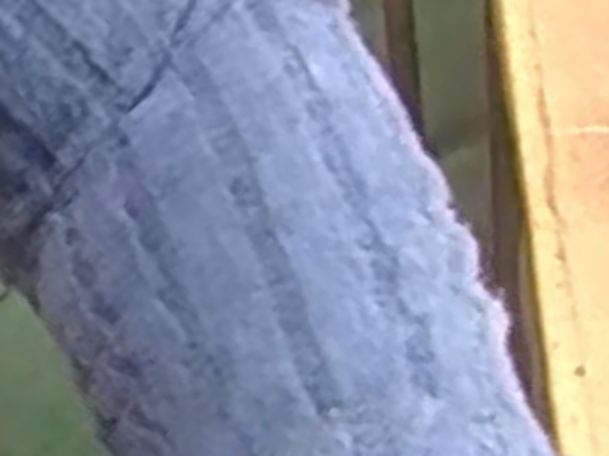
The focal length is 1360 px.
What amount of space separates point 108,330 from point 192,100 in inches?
1.69

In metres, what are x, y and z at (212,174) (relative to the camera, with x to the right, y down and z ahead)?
(-0.015, -0.009, 0.232)

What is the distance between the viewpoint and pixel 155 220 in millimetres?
231

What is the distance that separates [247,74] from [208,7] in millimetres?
18

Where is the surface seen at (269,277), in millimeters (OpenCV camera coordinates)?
(-5, 8, 214)

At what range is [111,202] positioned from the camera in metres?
0.242

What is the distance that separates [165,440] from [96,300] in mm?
37

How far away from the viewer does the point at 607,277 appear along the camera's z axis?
387mm

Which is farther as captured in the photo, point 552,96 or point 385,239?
point 552,96

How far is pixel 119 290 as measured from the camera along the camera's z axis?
0.764 ft

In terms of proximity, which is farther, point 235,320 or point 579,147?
point 579,147

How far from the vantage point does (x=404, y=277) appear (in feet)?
0.697

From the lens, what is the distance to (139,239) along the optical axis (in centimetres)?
23.2

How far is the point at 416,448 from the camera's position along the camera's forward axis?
0.177 m

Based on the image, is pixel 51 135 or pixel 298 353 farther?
pixel 51 135

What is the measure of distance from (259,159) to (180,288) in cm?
2.7

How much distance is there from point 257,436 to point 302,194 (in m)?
0.048

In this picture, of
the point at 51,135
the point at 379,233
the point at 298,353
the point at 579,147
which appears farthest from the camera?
the point at 579,147

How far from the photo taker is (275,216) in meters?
0.223

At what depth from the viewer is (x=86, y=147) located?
24.9cm

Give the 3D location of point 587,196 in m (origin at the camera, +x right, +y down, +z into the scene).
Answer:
(0.086, -0.010, 0.413)

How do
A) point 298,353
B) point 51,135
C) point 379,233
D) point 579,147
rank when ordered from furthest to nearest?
point 579,147 → point 51,135 → point 379,233 → point 298,353

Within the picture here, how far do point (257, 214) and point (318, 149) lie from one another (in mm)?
18
